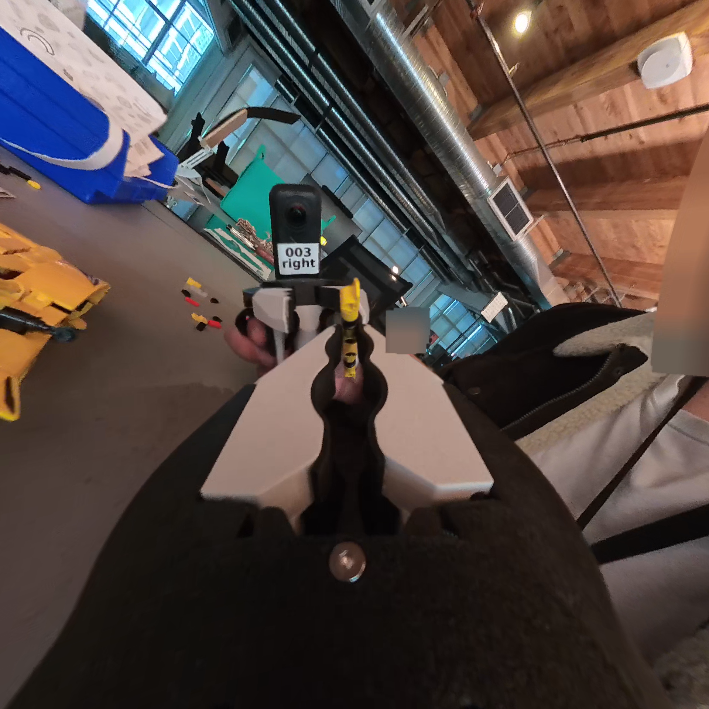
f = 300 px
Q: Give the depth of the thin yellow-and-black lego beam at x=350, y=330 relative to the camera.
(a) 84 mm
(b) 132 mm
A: b
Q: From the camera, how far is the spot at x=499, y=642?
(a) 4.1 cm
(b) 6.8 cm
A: a
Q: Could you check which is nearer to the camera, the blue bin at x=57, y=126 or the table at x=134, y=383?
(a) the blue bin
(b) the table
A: b
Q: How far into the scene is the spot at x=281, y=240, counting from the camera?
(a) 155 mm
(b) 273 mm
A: b
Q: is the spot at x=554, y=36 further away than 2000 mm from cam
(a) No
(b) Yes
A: b
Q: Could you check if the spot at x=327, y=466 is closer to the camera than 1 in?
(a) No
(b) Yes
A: a
